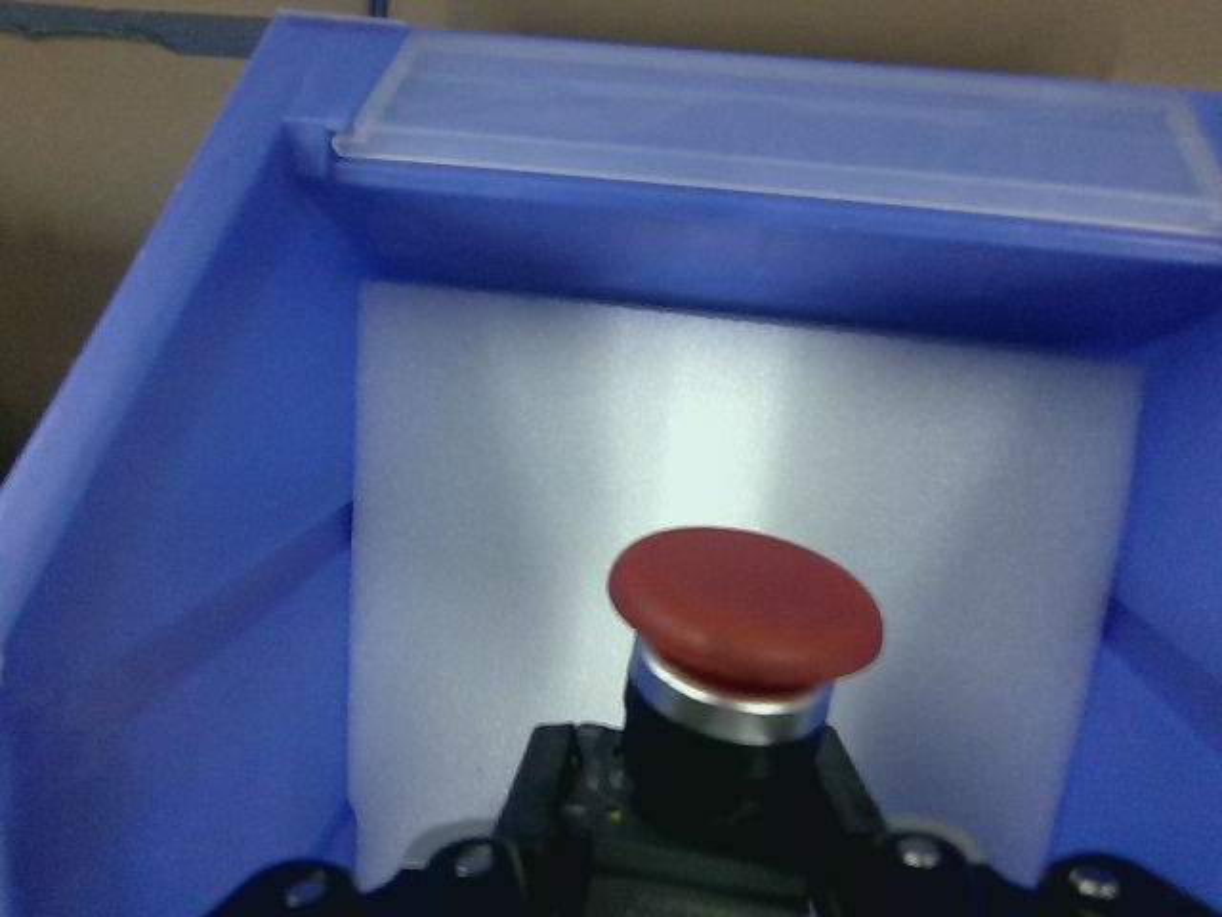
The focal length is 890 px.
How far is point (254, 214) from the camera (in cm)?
15.1
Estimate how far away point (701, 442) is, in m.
0.20
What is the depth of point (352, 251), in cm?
18.8
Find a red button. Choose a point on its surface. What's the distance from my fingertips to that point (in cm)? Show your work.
Where the fingertips would meet: pixel (680, 778), depth ≈ 16.0 cm
Red button: pixel (749, 612), depth ≈ 13.1 cm
Forward = object depth - fingertip depth = 13.1 - 16.0 = -2.9 cm
Right of the fingertips ≈ 0.8 cm
Down from the fingertips ≈ -3.5 cm
Distance = √(forward² + right² + down²) = √((-2.9)² + 0.8² + (-3.5)²) = 4.6 cm
